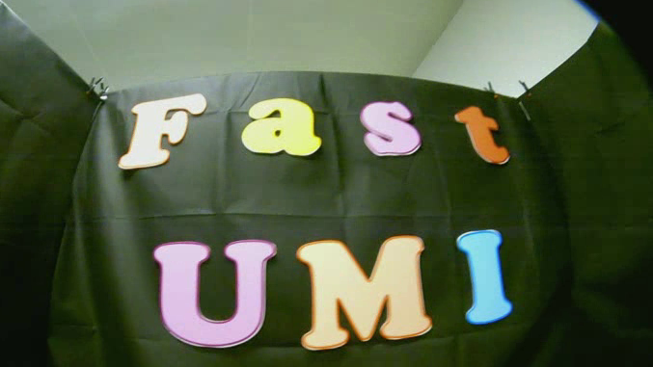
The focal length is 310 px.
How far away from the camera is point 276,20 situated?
5.611 feet

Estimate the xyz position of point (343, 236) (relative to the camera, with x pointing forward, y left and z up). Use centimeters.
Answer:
(75.9, -4.6, -14.8)

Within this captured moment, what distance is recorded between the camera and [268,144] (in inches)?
34.01

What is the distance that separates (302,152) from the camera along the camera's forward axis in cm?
86.5

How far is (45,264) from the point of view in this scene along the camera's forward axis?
524mm

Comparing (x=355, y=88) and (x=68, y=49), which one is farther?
(x=68, y=49)

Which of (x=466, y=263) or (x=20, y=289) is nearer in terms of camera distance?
(x=20, y=289)

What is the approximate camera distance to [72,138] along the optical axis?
2.316 ft

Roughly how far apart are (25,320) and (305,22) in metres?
2.172

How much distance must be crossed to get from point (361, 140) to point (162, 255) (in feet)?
2.193

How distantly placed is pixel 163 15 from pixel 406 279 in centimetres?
201.3

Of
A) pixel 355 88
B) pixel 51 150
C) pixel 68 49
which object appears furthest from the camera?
pixel 68 49

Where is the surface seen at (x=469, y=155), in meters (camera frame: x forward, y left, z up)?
(0.918, -0.470, 0.121)

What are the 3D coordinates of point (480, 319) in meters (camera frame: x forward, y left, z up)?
(0.676, -0.448, -0.365)

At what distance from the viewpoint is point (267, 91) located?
95.1 centimetres

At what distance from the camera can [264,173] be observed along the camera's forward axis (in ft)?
2.685

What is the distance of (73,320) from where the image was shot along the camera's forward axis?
52.9 centimetres

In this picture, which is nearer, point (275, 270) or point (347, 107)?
point (275, 270)

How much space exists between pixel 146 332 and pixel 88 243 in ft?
1.120

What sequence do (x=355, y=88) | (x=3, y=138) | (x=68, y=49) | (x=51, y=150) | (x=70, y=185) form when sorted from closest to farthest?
(x=3, y=138) → (x=51, y=150) → (x=70, y=185) → (x=355, y=88) → (x=68, y=49)

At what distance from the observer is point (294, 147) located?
0.870 metres

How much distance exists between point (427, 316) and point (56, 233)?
104.6cm

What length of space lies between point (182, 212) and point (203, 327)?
1.135 ft
